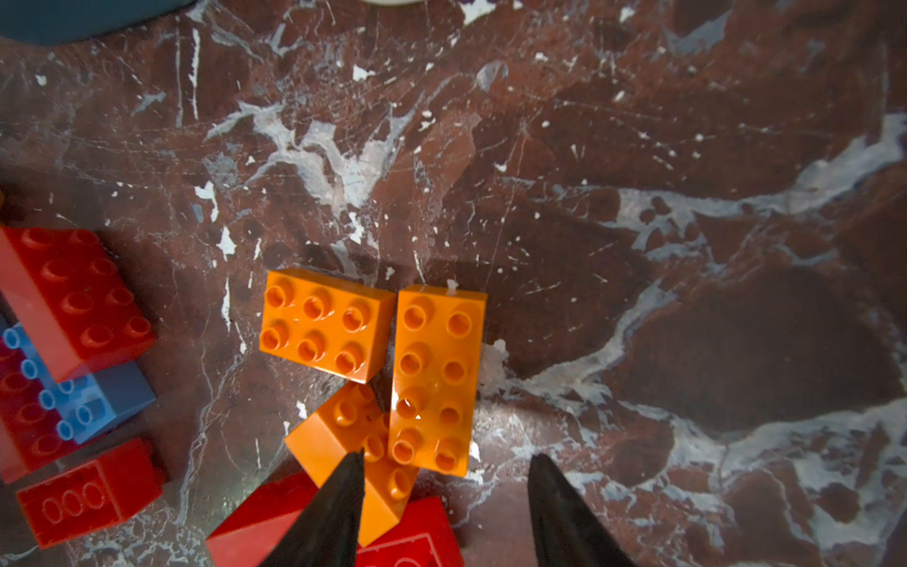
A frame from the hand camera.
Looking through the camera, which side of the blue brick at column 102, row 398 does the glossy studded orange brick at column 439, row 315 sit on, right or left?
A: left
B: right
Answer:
B
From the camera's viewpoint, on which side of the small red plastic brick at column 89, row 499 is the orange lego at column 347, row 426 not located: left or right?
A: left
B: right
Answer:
A
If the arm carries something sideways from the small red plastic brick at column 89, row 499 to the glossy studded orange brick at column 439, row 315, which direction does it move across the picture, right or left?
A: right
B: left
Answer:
A
